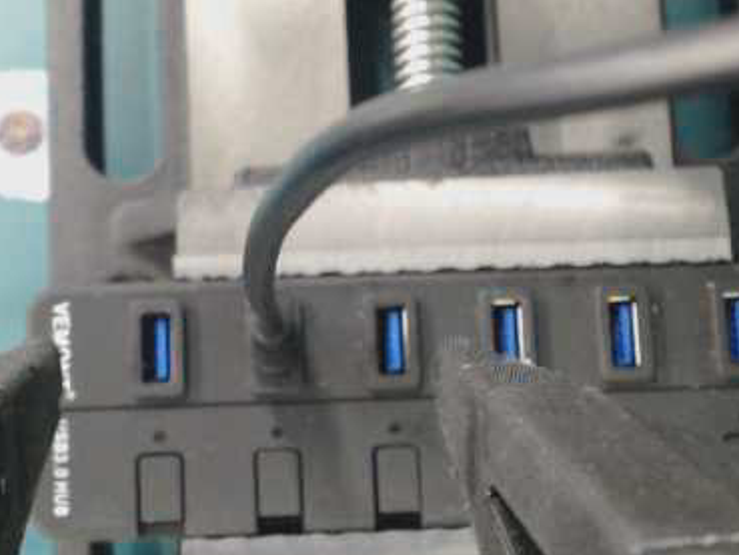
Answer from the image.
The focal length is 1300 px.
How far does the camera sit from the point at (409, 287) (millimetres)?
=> 232
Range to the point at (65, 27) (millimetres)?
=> 287
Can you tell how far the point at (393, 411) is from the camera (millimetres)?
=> 228
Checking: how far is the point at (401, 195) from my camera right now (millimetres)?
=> 238
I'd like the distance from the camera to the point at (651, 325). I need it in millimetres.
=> 235
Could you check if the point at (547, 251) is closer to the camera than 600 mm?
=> yep
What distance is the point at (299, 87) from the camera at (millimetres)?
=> 266
